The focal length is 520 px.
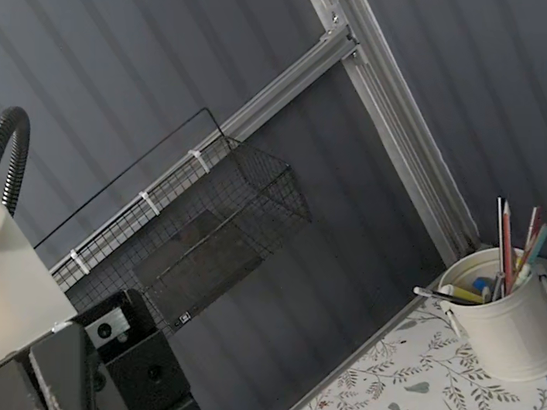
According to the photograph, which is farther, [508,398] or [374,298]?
[374,298]

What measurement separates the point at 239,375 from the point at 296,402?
0.118 m

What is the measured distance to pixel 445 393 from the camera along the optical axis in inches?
28.18

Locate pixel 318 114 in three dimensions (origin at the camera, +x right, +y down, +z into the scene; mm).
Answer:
(55, -121, 832)

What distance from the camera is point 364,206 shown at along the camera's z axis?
0.891 metres

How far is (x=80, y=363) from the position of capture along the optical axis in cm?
15.3

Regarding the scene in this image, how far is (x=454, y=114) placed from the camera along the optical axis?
82.0 centimetres

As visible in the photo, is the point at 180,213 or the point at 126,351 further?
the point at 180,213

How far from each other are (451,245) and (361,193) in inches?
7.31

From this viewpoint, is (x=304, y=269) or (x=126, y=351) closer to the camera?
(x=126, y=351)

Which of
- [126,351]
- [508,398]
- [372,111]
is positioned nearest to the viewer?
[126,351]

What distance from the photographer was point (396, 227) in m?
0.924

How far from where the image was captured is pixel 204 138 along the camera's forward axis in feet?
2.450

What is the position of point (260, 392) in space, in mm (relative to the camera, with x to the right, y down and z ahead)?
(-25, 284, 837)

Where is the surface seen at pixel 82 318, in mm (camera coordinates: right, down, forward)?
(-79, 44, 201)

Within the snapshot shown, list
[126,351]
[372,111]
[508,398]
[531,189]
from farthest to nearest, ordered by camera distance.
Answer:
1. [372,111]
2. [531,189]
3. [508,398]
4. [126,351]

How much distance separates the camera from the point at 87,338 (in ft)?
0.555

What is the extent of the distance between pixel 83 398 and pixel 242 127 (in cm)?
64.0

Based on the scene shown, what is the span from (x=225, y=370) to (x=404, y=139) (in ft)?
1.410

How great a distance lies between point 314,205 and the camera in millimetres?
850

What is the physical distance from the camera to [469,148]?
0.840 meters

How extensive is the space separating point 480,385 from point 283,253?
0.300m

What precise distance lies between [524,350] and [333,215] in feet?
1.010
